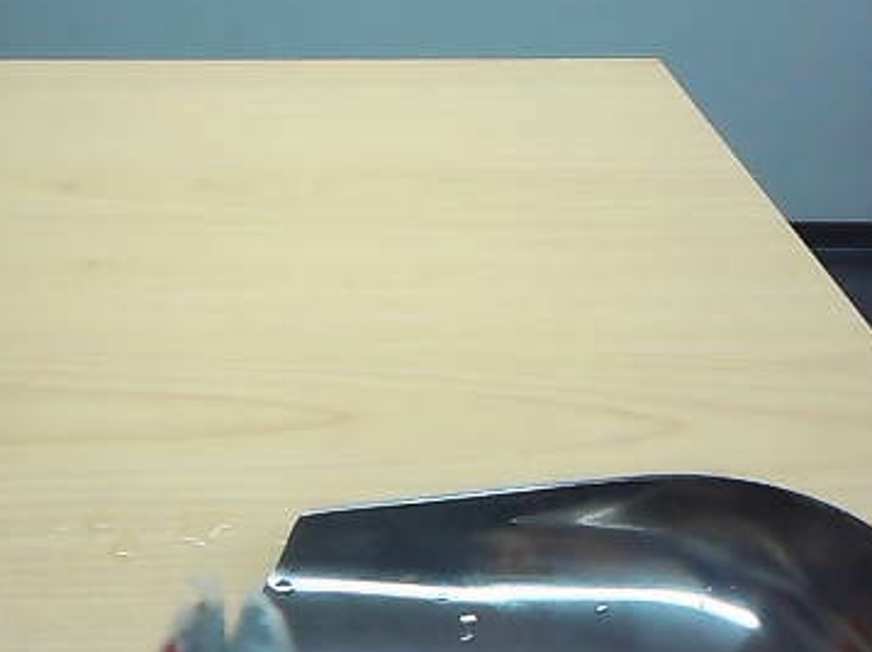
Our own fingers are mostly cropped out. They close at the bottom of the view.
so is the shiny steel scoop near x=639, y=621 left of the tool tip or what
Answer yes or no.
no

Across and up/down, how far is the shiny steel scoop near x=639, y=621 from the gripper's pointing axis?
right 80 millimetres and down 148 millimetres

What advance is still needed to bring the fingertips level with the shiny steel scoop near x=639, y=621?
115 millimetres

